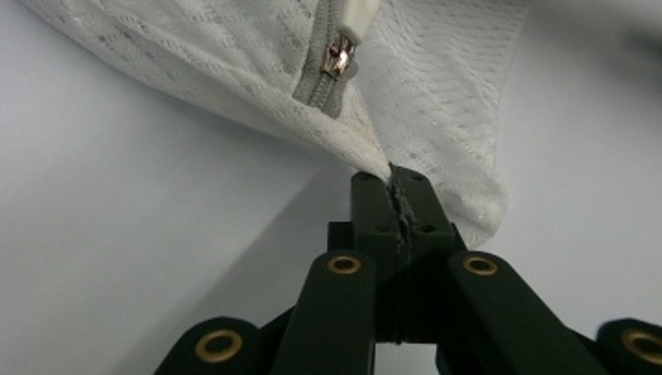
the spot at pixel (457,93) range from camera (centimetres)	16.1
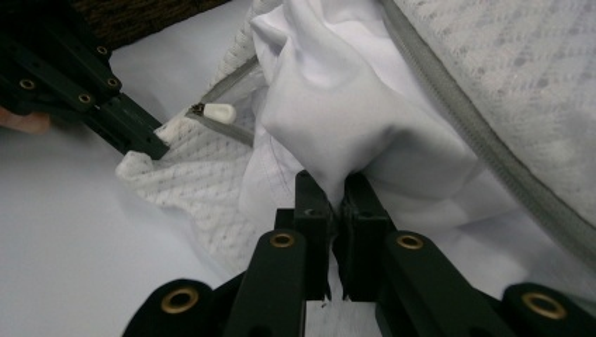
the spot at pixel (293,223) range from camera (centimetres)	8.2
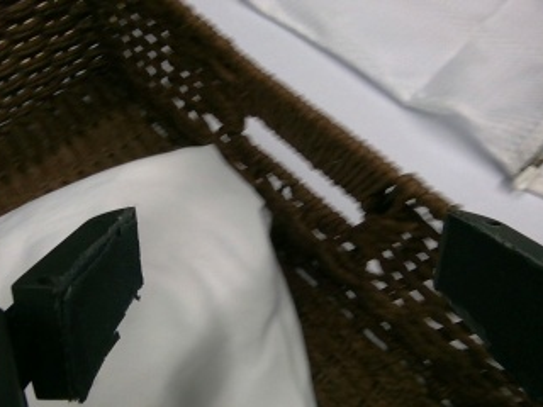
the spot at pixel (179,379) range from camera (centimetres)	16.8
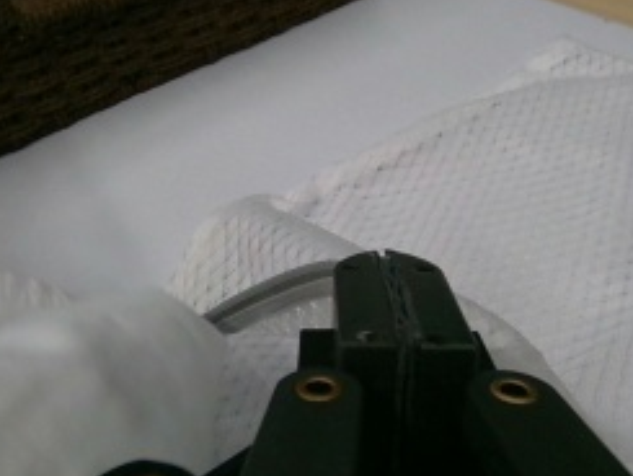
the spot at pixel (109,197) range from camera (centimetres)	28.1
